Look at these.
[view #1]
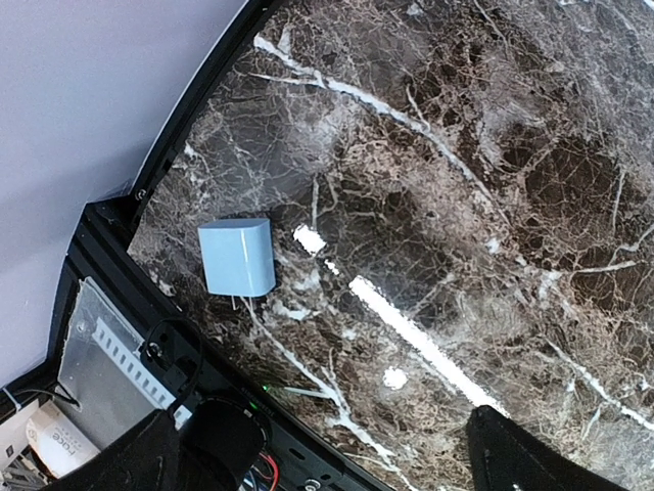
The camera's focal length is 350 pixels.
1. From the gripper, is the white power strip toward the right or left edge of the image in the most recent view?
left
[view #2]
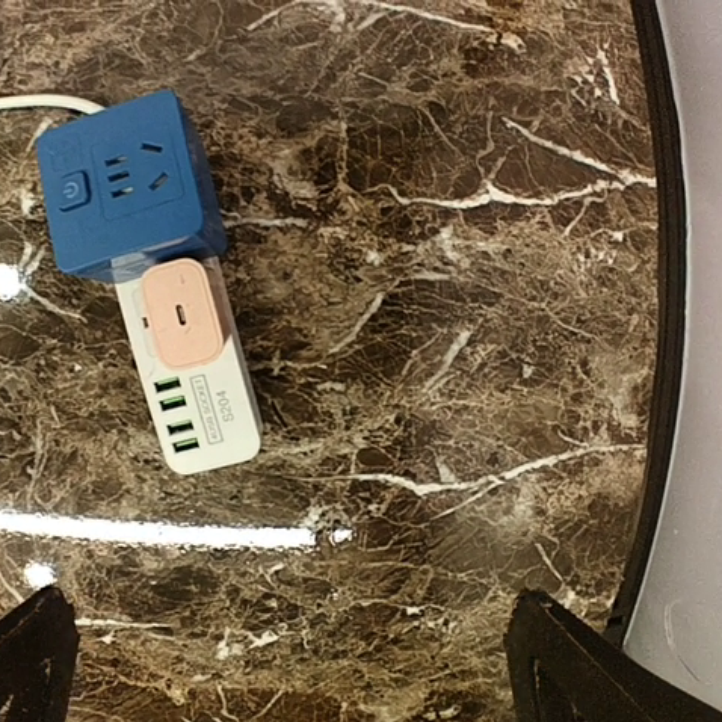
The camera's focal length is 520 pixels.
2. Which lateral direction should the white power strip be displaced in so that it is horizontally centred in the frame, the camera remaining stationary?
right
